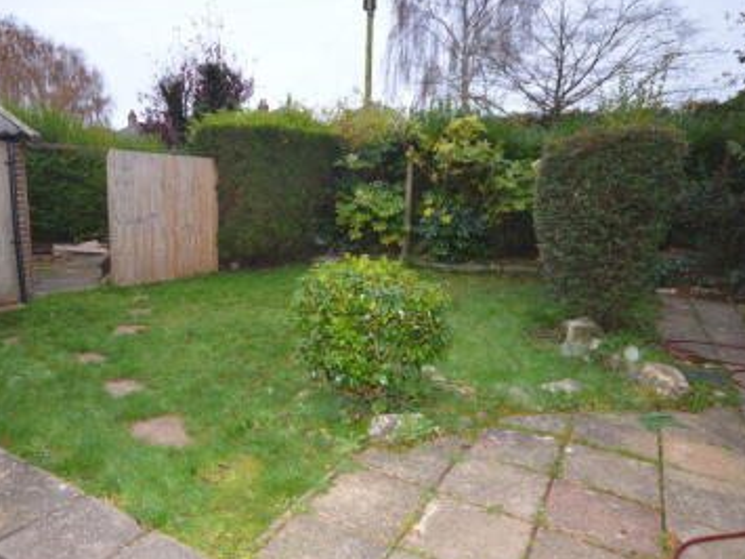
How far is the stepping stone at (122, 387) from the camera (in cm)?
333.0
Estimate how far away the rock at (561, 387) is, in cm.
329.3
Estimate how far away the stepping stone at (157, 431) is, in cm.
267.9
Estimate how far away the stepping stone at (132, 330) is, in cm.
479.8
